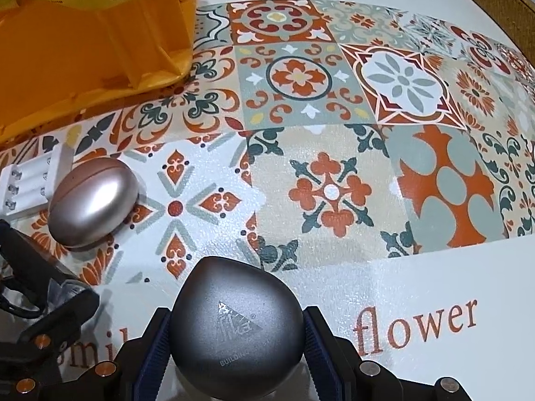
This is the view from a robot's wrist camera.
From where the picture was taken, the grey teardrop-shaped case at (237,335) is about 97 millimetres away.
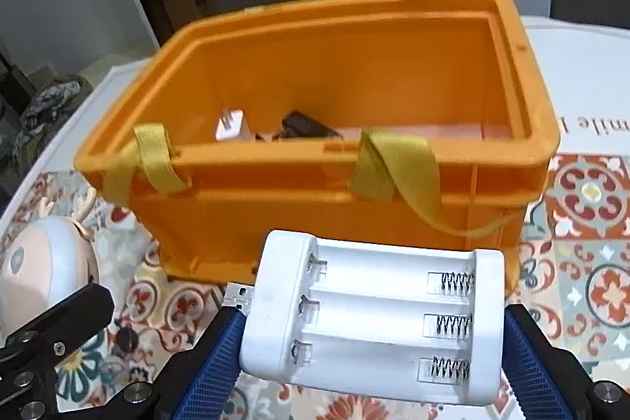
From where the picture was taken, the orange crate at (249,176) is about 198 millimetres away.
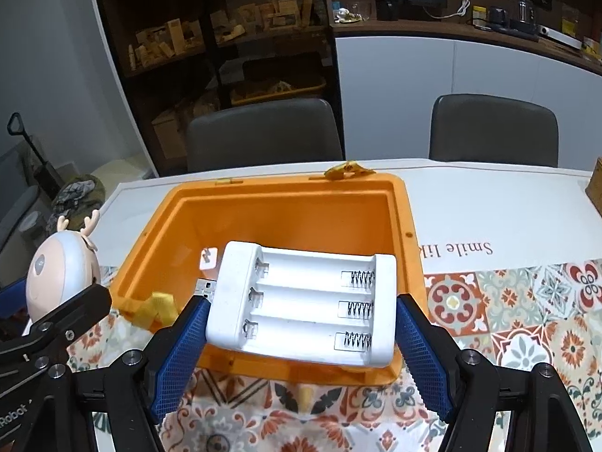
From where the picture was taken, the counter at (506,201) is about 454 millimetres away.
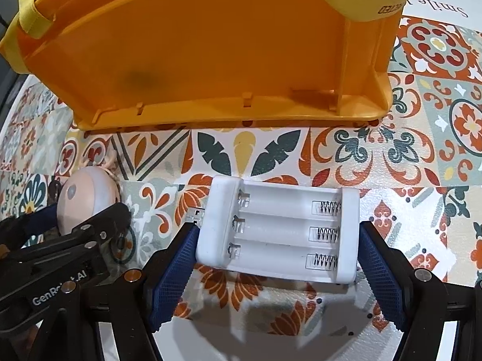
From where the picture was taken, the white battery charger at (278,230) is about 115 millimetres away.
